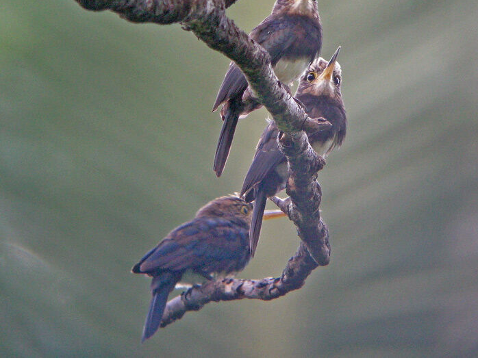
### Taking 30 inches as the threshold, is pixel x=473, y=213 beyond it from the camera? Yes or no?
No.

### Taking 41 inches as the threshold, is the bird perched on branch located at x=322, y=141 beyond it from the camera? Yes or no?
No.

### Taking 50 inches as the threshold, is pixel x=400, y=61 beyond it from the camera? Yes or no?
No.

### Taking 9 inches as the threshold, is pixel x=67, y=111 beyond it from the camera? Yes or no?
Yes.

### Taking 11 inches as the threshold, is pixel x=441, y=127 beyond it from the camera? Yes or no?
Yes.

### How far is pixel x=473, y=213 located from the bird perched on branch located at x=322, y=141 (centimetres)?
I get 17.8 centimetres.

